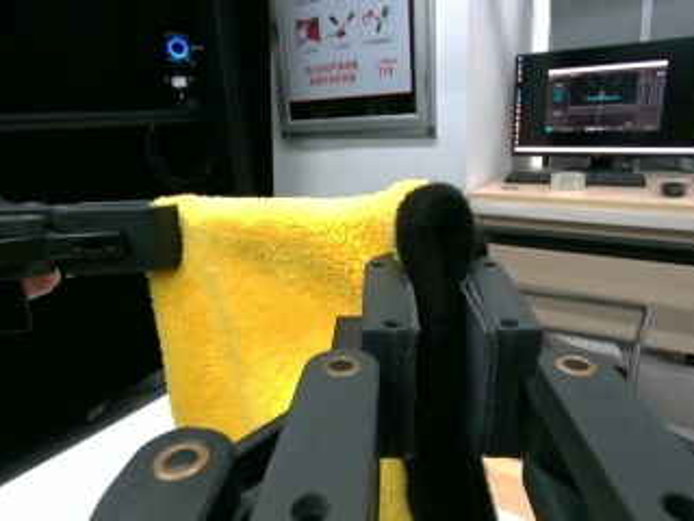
the towel at (263, 294) distance from lens:
15.8 cm
camera range to the surface at (389, 235):
11.0 cm
lens-to-surface at (415, 283) distance:
9.2 cm
shallower of the surface at (296, 407) and the surface at (118, 237):
The surface at (296, 407)
